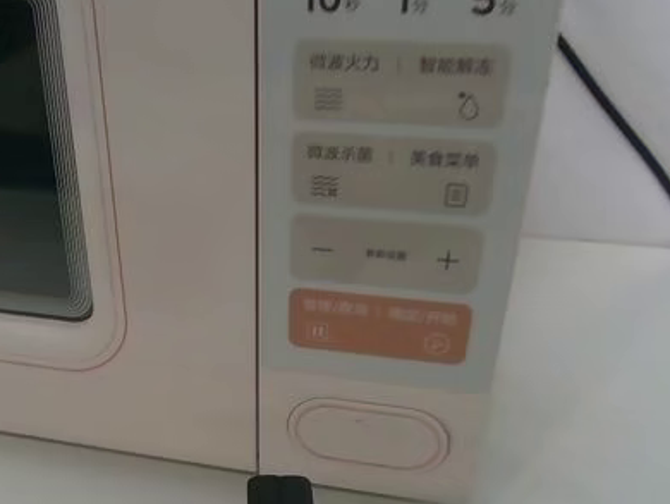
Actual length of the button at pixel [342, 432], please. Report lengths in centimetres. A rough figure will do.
6 cm
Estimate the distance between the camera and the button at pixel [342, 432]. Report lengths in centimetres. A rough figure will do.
24 cm
